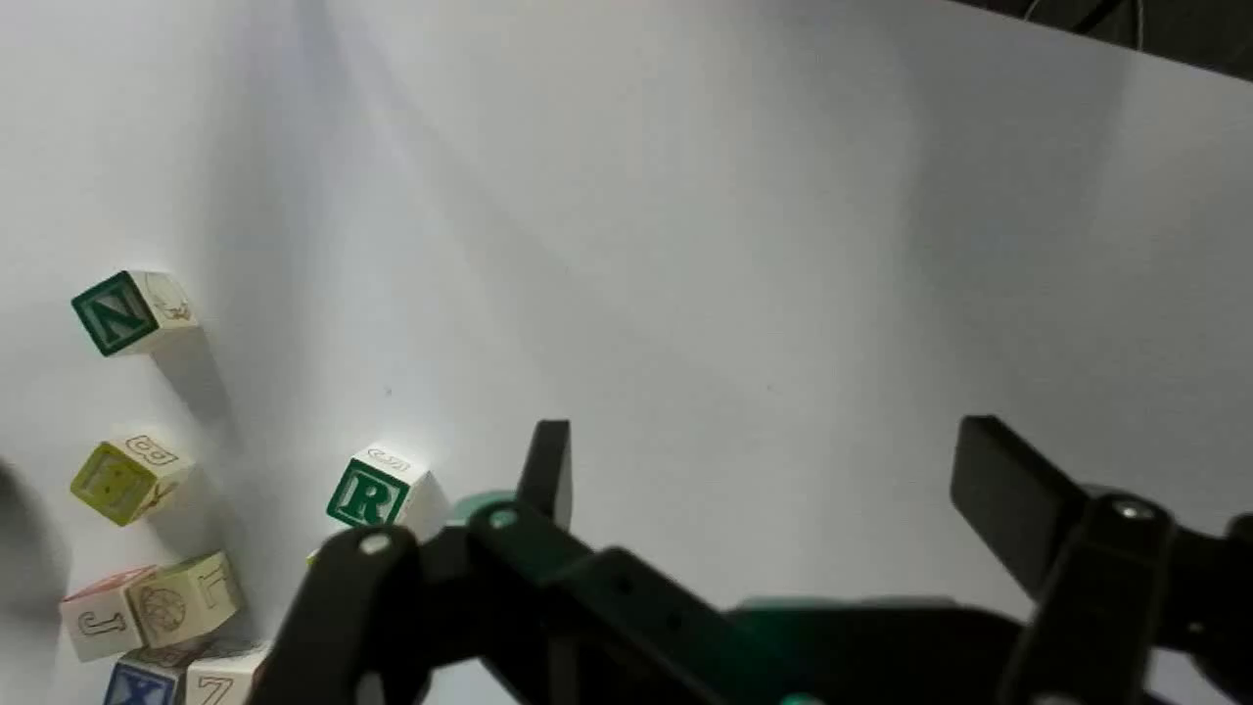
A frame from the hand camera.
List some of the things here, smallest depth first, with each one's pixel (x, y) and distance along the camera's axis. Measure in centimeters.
wooden alphabet block: [129, 311]; 31.4 cm
wooden alphabet block: [125, 480]; 32.0 cm
wooden alphabet block: [378, 486]; 32.2 cm
wooden alphabet block: [99, 619]; 32.6 cm
wooden alphabet block: [185, 600]; 32.8 cm

